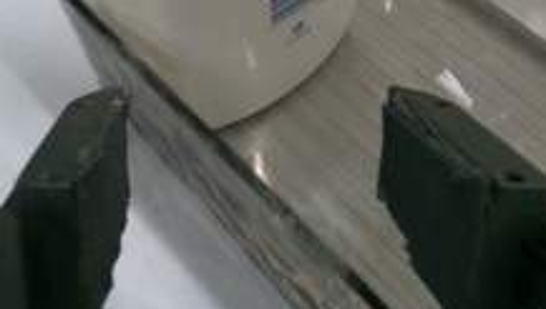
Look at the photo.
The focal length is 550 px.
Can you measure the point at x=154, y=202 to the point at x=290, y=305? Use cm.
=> The estimated distance from the point at x=290, y=305 to the point at x=154, y=202 is 5.9 centimetres.
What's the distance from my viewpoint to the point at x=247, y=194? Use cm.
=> The depth of the point at x=247, y=194 is 12.8 centimetres.
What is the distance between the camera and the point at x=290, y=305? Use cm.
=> Relative to the camera, the point at x=290, y=305 sits at a depth of 18.6 centimetres.
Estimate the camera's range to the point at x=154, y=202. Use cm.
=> The distance between the lens and the point at x=154, y=202 is 19.8 centimetres.
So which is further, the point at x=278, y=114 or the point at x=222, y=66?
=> Of the point at x=278, y=114 and the point at x=222, y=66, the more remote from the camera is the point at x=278, y=114.
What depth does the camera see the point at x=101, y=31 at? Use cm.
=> Seen from the camera, the point at x=101, y=31 lies at a depth of 13.9 centimetres.
